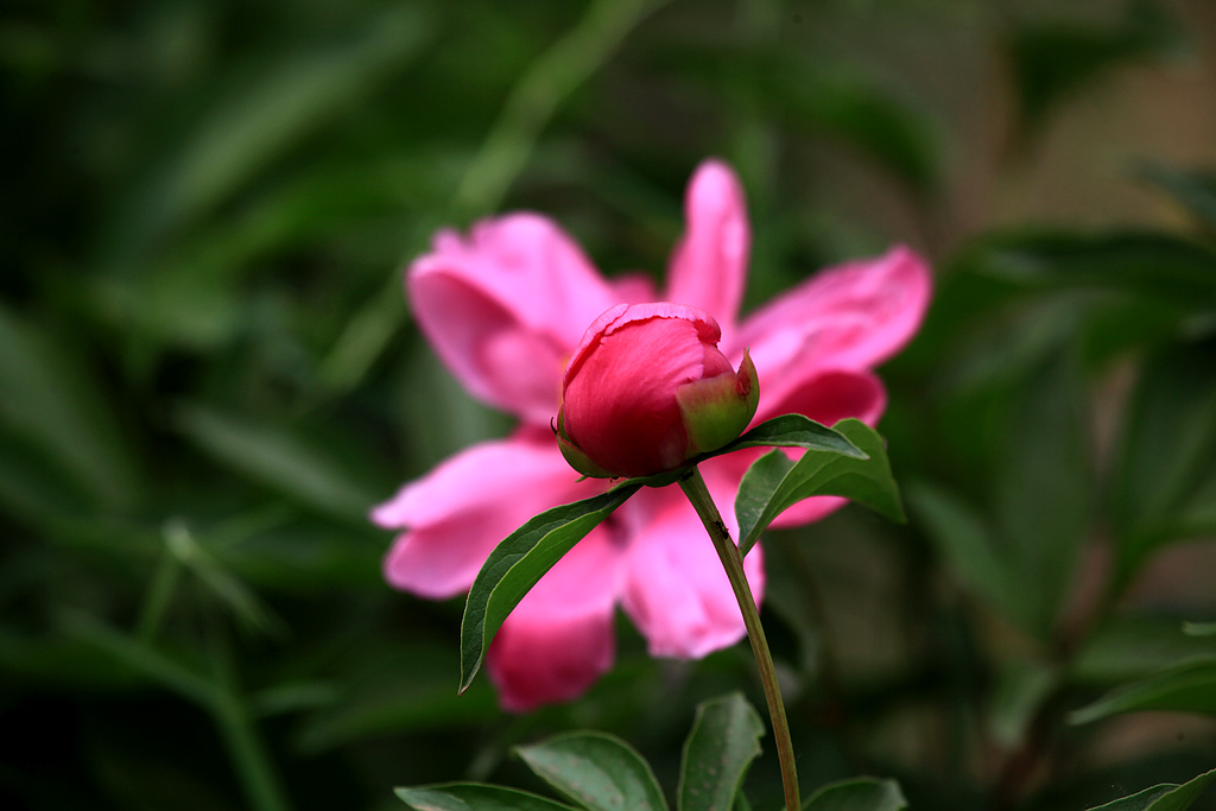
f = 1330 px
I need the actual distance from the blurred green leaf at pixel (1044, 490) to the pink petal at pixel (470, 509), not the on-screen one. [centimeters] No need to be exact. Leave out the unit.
16
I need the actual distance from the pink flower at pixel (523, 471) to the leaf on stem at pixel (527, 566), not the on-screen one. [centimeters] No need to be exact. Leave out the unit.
8
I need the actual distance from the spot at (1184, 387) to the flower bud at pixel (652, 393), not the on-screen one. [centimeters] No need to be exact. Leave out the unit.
20
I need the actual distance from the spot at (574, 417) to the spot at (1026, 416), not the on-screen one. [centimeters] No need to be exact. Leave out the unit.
19
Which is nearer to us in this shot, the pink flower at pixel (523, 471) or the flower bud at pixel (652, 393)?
flower bud
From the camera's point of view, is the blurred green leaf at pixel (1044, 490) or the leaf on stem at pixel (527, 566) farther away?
blurred green leaf
